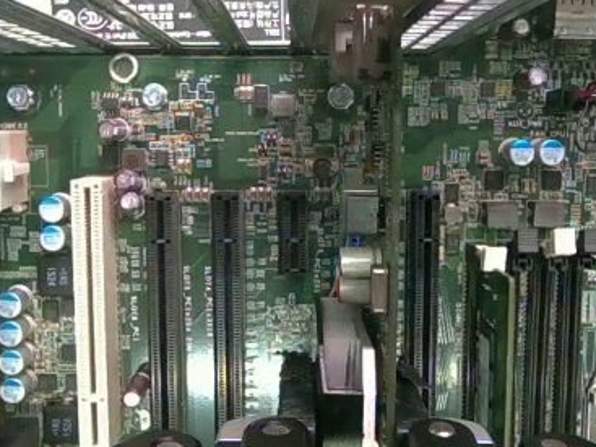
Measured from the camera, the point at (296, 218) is 20.0 centimetres away.
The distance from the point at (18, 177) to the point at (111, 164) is 2.7 centimetres.
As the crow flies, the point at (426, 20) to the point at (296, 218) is 8.1 centimetres.
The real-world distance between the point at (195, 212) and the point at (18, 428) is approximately 8.7 centimetres.
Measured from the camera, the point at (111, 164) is 20.3 centimetres away.
